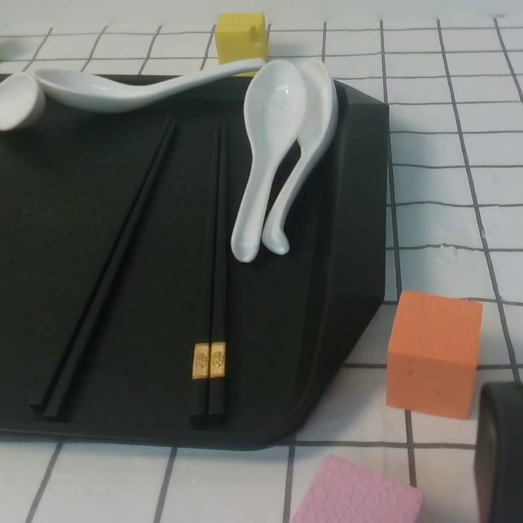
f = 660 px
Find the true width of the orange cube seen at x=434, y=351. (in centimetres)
3.4 centimetres
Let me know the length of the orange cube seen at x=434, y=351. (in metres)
0.049 metres
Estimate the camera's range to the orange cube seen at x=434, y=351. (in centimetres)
25.4 centimetres
